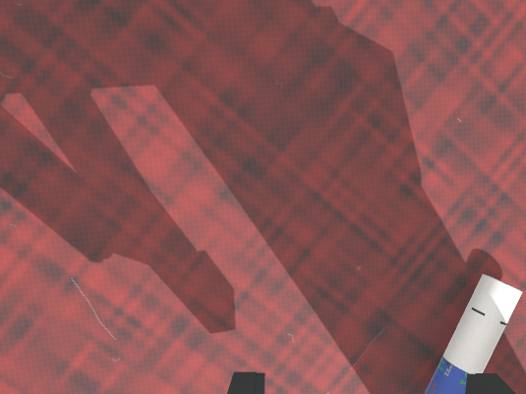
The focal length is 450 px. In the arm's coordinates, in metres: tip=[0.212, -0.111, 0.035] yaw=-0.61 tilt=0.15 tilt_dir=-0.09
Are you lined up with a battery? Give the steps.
Battery: pixel (472, 343)
Where the gripper would land: (341, 354)
Offset right in the image ≈ 0.043 m
Offset up in the image ≈ 0.008 m
Image right, in the arm's axes = (cos(yaw), sin(yaw)) = (cos(-0.61), sin(-0.61)) = (0.820, -0.573)
Image up, in the arm's axes = (-sin(yaw), cos(yaw)) = (0.573, 0.820)
Move = offset right · image right + offset up · image up = 0.043 · (0.820, -0.573) + 0.008 · (0.573, 0.820) = (0.040, -0.018) m
Target = tip + move = (0.212, -0.111) + (0.040, -0.018) = (0.252, -0.129) m
Distance to move = √(0.040² + (-0.018)²) = 0.044 m
Lined up (within 0.02 m)? 0.044 ≥ 0.02, so no
